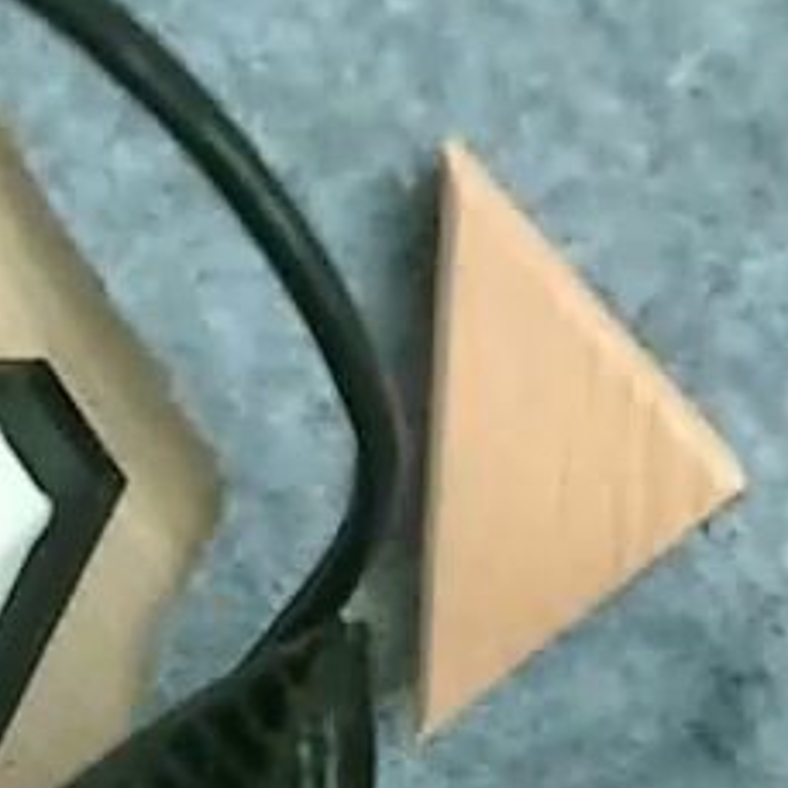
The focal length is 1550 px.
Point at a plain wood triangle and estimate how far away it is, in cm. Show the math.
Pixel: (576, 469)
Opposite edges: (434, 436), (729, 451)
Span in pixels = √((729 − 434)² + (451 − 436)²) = 295 px
Physical span ≈ 2.3 cm
Depth = focal length × physical span ÷ span in pixels = 1550 × 2.3 ÷ 295 = 12.1 cm
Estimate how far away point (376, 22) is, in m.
0.120
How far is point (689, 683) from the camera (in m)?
0.130
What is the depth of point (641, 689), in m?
0.130
